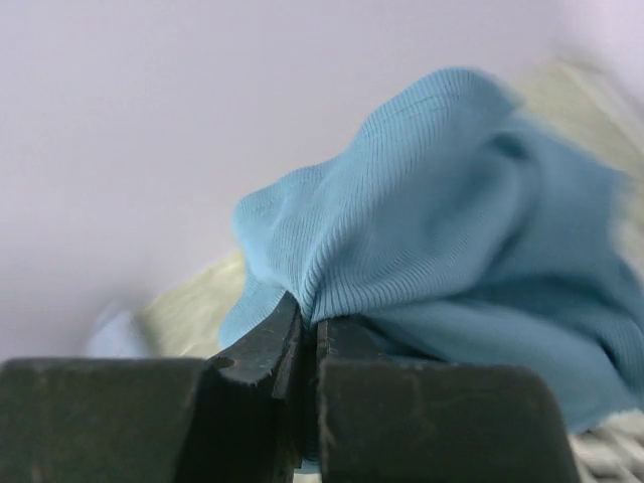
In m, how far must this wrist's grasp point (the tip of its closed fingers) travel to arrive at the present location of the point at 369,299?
0.042

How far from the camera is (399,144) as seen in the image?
0.124 metres

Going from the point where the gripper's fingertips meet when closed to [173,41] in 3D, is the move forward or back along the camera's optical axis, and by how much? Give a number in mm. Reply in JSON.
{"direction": "forward", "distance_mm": 288}

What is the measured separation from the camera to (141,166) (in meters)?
0.580

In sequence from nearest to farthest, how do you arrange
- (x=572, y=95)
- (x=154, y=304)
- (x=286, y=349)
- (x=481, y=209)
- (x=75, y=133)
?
(x=286, y=349) → (x=481, y=209) → (x=75, y=133) → (x=572, y=95) → (x=154, y=304)

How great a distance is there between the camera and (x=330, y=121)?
582mm

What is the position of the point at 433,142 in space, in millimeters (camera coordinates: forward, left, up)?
(125, -33, 31)

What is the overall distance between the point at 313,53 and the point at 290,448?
1.615 ft

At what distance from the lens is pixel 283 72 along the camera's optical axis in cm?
49.8

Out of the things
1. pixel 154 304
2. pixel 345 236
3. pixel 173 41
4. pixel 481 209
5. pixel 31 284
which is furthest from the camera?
pixel 154 304

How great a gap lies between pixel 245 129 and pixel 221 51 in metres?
0.121

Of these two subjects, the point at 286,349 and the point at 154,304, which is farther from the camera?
the point at 154,304

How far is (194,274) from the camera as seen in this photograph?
0.863 metres

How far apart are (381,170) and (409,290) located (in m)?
0.037

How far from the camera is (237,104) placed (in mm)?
524

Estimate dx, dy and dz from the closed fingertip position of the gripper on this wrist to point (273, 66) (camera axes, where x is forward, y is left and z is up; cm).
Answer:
(33.9, 6.5, 23.2)

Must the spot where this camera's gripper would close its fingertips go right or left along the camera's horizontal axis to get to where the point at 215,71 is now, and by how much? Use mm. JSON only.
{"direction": "left", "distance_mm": 133}

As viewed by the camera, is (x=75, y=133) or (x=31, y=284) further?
(x=31, y=284)

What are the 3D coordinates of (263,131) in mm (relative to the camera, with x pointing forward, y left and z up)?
(572, 97, 157)

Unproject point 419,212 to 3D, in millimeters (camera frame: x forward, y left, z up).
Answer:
(127, -29, 9)

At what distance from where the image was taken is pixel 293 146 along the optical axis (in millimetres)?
609

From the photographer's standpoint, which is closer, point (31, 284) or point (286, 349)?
point (286, 349)

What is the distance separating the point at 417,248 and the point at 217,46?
42.7 cm

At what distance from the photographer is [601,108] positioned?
0.525m

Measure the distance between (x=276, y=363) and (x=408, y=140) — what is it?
0.082 m

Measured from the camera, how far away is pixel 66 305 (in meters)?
0.870

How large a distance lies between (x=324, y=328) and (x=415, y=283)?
0.034 m
